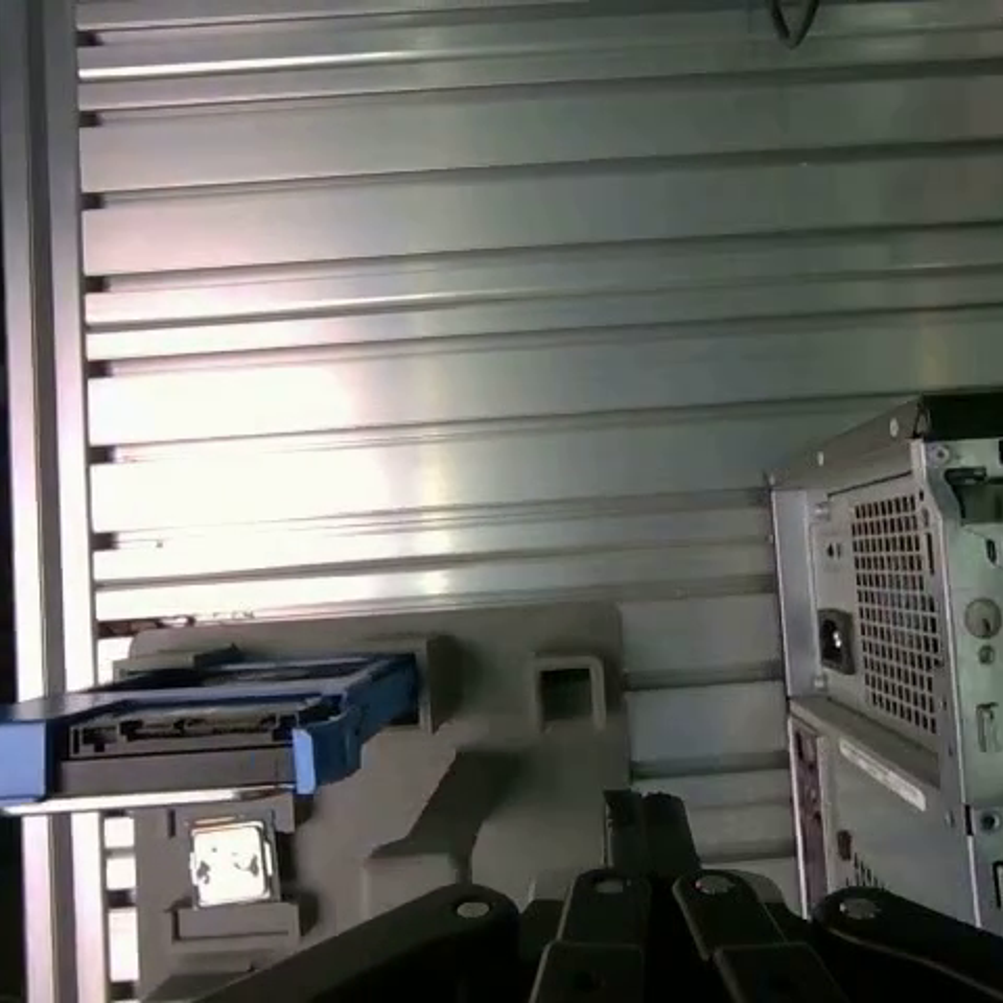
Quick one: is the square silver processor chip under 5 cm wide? Yes.
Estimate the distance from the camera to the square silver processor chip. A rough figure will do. 34 cm.
